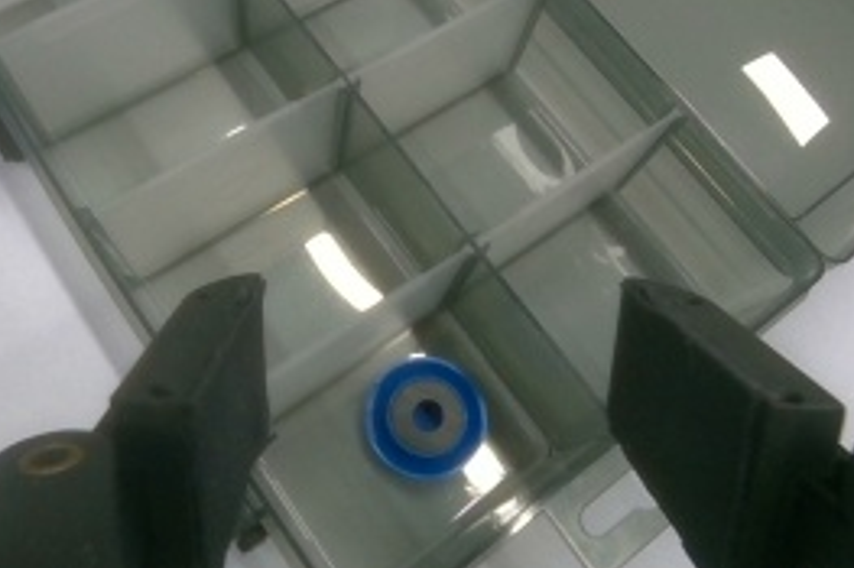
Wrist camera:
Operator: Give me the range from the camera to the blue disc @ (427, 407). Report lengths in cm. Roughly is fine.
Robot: ~17 centimetres
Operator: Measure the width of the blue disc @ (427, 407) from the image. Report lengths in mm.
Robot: ~27 millimetres
